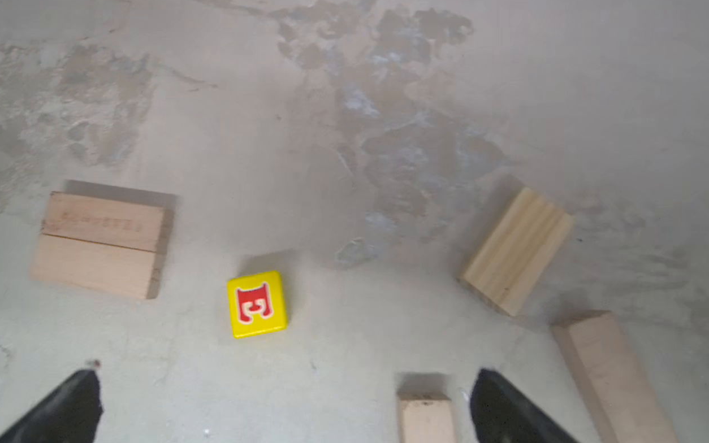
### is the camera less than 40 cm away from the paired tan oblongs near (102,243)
Yes

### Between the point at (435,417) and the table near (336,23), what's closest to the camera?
The point at (435,417)

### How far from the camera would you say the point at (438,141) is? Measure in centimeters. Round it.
About 24 cm

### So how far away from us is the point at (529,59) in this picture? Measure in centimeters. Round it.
About 26 cm

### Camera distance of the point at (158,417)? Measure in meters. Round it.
About 0.21 m

